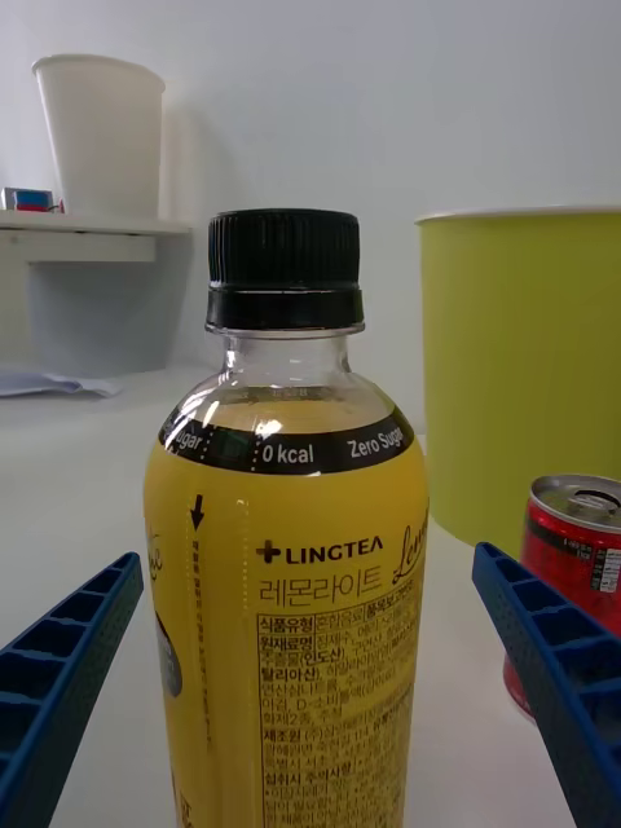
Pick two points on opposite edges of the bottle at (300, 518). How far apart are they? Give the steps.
Actual size ≈ 5.5 cm
Opposite edges: (146, 518), (426, 518)
Size in the image = 426 − 146 = 280 px
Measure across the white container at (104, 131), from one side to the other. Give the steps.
Actual size ≈ 17.5 cm
Opposite edges: (50, 133), (160, 137)
Size in the image = √((160 − 50)² + (137 − 133)²) = 110 px
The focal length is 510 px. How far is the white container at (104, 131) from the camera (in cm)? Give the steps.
Depth = focal length × actual size / size in the image = 510 × 17.5 / 110 = 81.1 cm
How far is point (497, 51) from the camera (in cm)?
45.6
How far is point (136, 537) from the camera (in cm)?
37.8
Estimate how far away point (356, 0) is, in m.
0.569
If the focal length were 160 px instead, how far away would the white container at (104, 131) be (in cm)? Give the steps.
Depth = focal length × actual size / size in the image = 160 × 17.5 / 110 = 25.5 cm
